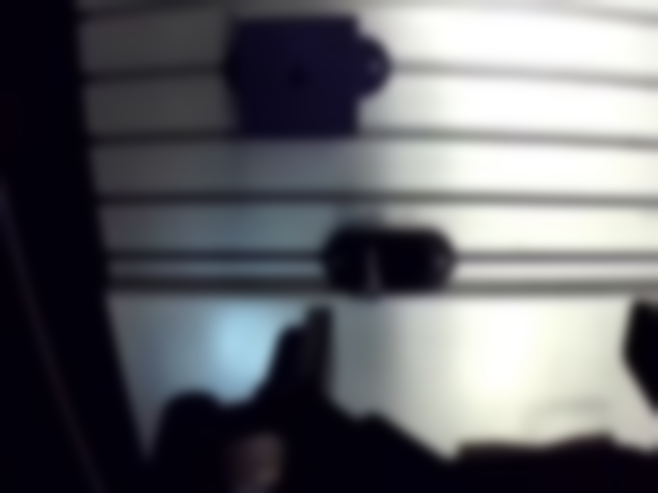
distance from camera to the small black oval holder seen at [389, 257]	47.1 centimeters.
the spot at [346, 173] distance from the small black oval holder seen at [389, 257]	7.3 centimeters.
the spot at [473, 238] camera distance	47.2 centimeters.
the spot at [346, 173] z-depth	45.8 centimeters.
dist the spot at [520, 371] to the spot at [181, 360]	29.8 centimeters.
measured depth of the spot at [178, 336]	50.8 centimeters.
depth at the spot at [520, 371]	50.8 centimeters.
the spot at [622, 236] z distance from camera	46.4 centimeters.
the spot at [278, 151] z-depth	45.4 centimeters.
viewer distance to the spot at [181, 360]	51.8 centimeters.
